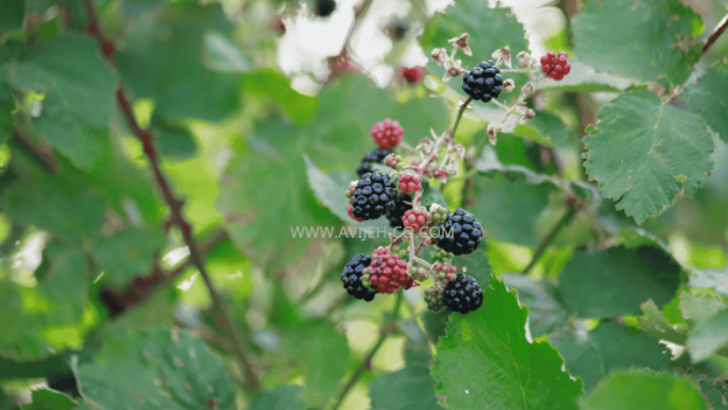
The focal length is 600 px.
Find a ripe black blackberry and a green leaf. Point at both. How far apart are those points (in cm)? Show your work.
Ripe black blackberry: pixel (459, 233), depth ≈ 22.9 cm
Green leaf: pixel (648, 153), depth ≈ 25.2 cm
Offset in the image plane ≈ 8.9 cm
Depth offset = 25.2 − 22.9 = 2.3 cm
Distance = √(offset in the image plane² + depth offset²) = √(8.9² + 2.3²) = 9.2 cm
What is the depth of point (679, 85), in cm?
28.7
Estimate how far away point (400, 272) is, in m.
0.23
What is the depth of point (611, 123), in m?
0.26
